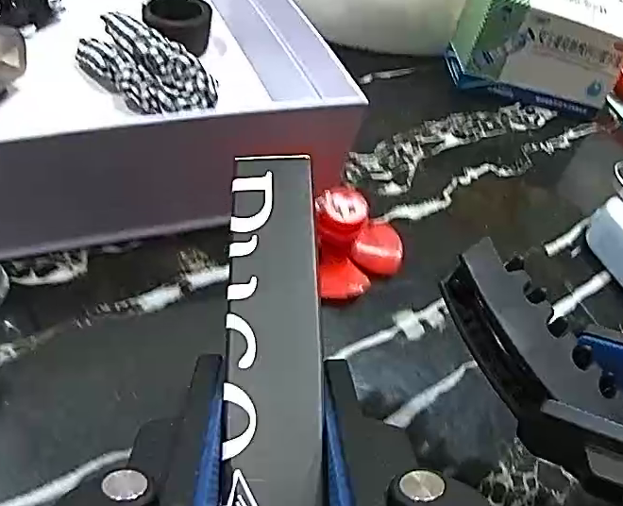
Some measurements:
Query: Camera distance of the spot at pixel (519, 318) (cm)? Answer in a sentence.
Result: It's about 15.5 cm away.
Query: How far is the spot at pixel (427, 73) to the spot at pixel (616, 95) (cm)? Tell me briefly.
Result: roughly 18.7 cm
Query: For the log: distance between the spot at pixel (204, 381) and the spot at pixel (571, 285) (cm)? Answer in a sentence.
Result: I get 21.9 cm.
Query: How far does the spot at pixel (427, 73) lie from the point of view of this shot (cm)? Tell me briefly.
Result: Around 36.7 cm.
